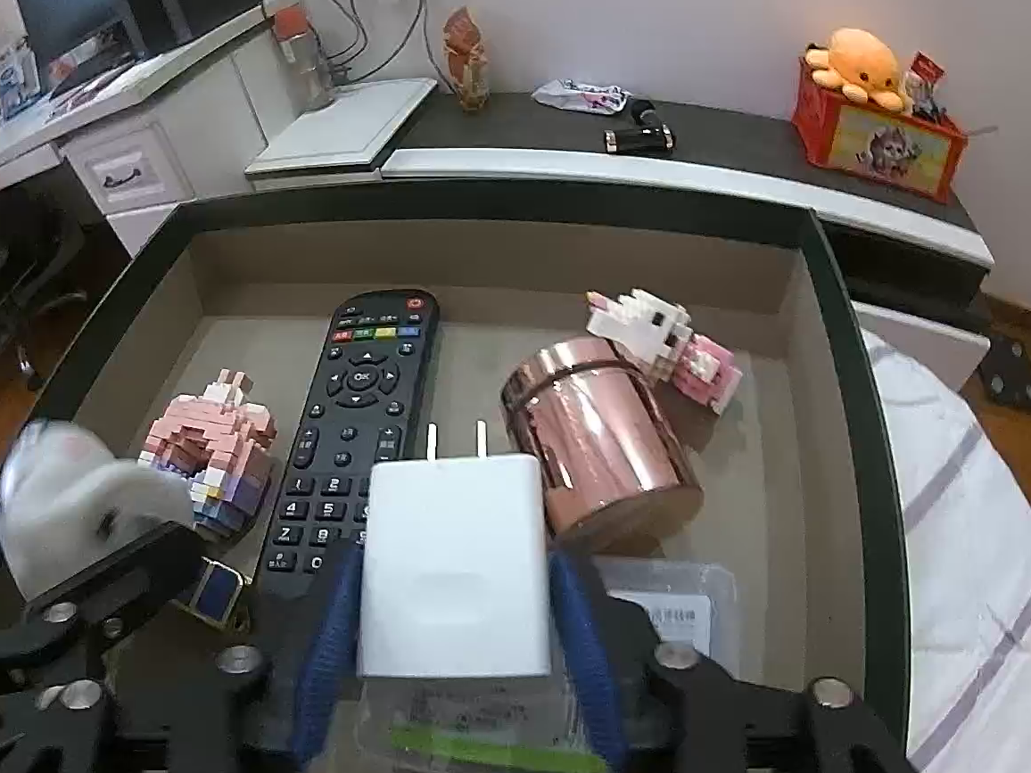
Input: Suppose the photo is turned upside down. Does the rose-gold canister end up nearer the top than the white plug charger?
Output: No.
Input: If you guide a person sharing the camera's view toward the red box at (x=866, y=155) by clock directions, with 12 straight ahead, is it closer to 9 o'clock or 3 o'clock?
Output: 3 o'clock.
Input: Scanning this photo from bottom to top, which of the white plug charger or the rose-gold canister do you reach last?
Output: The rose-gold canister.
